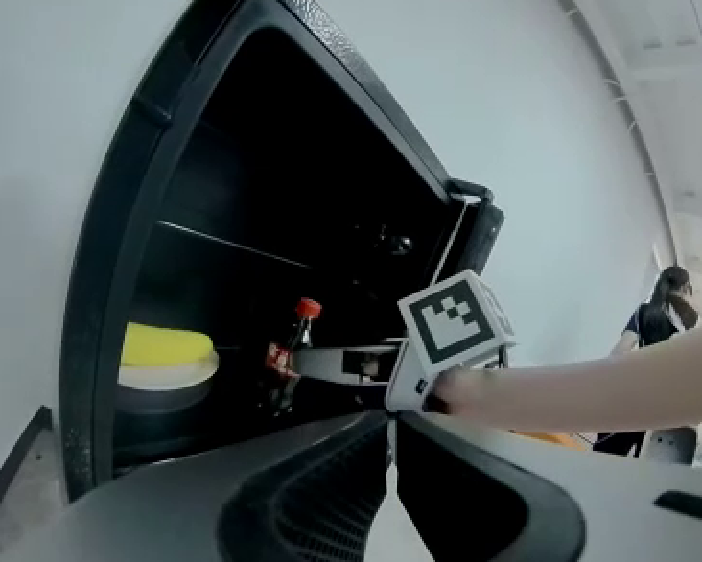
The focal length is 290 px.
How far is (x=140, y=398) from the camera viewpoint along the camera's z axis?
296mm

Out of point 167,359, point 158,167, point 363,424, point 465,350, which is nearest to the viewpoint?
point 363,424

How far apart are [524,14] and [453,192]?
1469mm

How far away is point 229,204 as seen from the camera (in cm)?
44.8

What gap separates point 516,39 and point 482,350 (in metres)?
1.544

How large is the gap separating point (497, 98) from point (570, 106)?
2.133ft

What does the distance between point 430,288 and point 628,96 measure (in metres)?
2.454

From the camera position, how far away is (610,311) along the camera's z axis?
205.9 centimetres

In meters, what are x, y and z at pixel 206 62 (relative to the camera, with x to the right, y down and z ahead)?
(-0.077, -0.109, 0.120)

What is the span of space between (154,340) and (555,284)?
1.899 metres

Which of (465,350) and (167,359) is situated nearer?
(465,350)

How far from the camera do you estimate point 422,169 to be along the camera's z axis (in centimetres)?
29.1

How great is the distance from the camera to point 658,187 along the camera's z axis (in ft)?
5.929

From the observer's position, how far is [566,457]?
6.0cm

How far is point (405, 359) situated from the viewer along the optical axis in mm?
220

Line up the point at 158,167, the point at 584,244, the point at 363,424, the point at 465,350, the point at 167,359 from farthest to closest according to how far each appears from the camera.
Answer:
1. the point at 584,244
2. the point at 167,359
3. the point at 465,350
4. the point at 158,167
5. the point at 363,424

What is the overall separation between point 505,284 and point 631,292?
7.797 ft

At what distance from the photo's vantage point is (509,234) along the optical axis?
1.236 m

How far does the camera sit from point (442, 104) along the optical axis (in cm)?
93.3

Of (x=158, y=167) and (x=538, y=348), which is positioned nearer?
(x=158, y=167)

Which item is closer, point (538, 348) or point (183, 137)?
point (183, 137)

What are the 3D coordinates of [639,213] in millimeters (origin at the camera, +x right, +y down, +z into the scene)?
(2648, -604, 1860)

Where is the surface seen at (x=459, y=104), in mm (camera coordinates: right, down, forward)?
(405, -689, 956)
